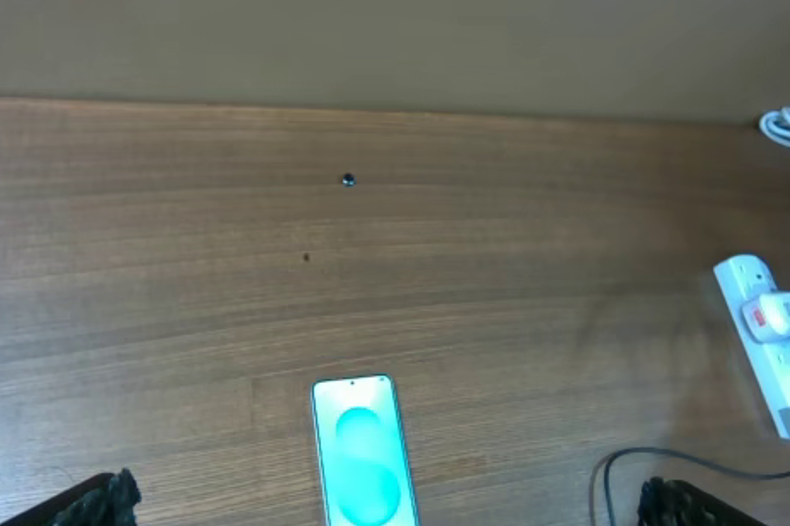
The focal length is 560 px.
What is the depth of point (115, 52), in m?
0.47
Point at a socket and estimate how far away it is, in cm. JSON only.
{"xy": [785, 376], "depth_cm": 57.6}
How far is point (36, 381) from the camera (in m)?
0.41
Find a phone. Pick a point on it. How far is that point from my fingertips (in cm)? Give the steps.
Where the fingertips would meet: at (393, 504), depth ≈ 9.5 cm
Phone: at (369, 501), depth ≈ 43.2 cm
Forward = object depth - fingertip depth = 43.2 - 9.5 = 33.7 cm
Right of the fingertips ≈ -2.2 cm
Down from the fingertips ≈ 11.6 cm
Straight-line distance = sqrt(forward^2 + right^2 + down^2) = sqrt(33.7^2 + (-2.2)^2 + 11.6^2) = 35.7 cm
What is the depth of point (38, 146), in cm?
47.7
